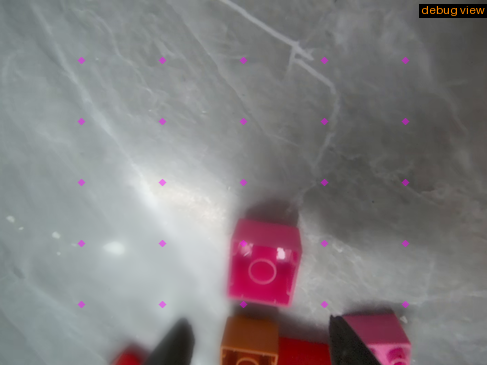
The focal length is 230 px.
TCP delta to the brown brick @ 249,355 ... left: 1 centimetre, then down: 4 centimetres, then forward: 2 centimetres
